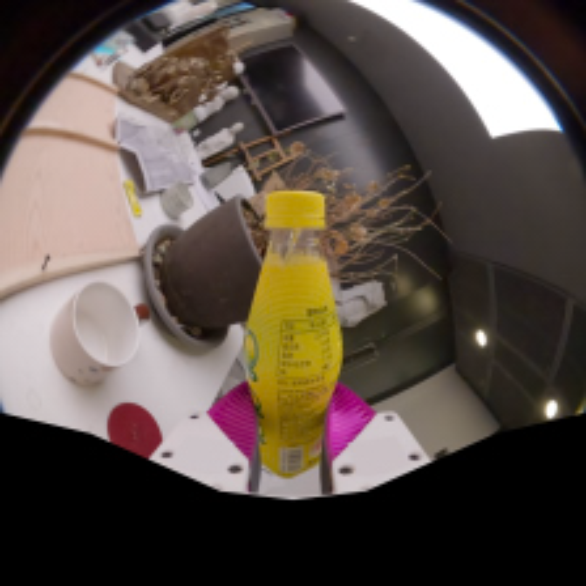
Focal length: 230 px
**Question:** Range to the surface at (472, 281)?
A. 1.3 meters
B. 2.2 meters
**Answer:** B

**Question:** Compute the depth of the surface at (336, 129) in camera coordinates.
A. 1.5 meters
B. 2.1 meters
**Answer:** B

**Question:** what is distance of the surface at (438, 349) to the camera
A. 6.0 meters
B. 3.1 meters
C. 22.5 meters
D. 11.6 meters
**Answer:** B

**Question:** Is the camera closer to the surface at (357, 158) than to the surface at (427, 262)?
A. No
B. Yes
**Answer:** B

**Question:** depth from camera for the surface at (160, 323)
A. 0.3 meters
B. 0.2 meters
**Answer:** A

